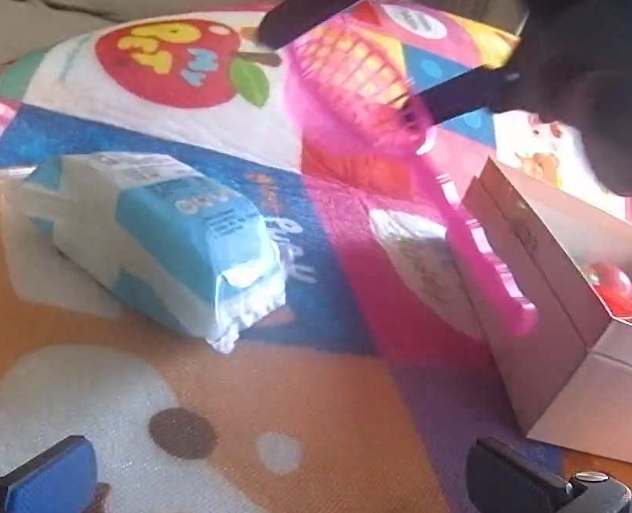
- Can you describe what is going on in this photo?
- A bright pink item with a grid-like head and a long handle is held up by a dark gripper above a colourful patterned mat. A blue and white plastic packet lies on the left, and an open pinkish box with something red inside stands on the right. The tips of another gripper show at the bottom corners.
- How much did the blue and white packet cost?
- Can't tell from the photo.
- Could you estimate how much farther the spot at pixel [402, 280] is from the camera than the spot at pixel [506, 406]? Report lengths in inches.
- 2.9 inches.
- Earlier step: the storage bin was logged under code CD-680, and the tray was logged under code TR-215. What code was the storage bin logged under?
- CD-680
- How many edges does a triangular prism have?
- Nine
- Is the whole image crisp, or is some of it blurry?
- Some of it is blurry.
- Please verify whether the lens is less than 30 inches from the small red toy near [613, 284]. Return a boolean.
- True
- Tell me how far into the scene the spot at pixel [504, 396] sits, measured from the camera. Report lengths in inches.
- 10.5 inches.
